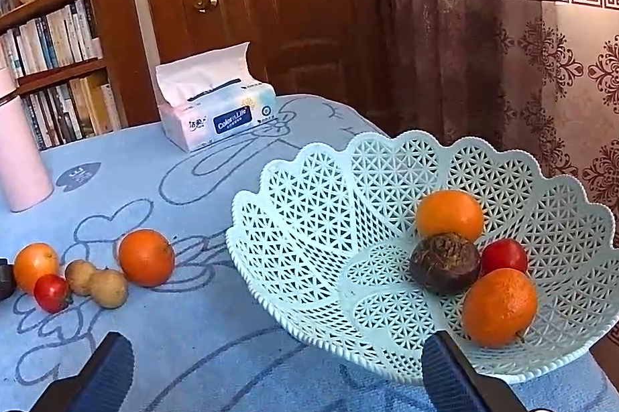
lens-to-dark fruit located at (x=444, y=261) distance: 21 cm
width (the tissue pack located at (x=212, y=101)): 13 cm
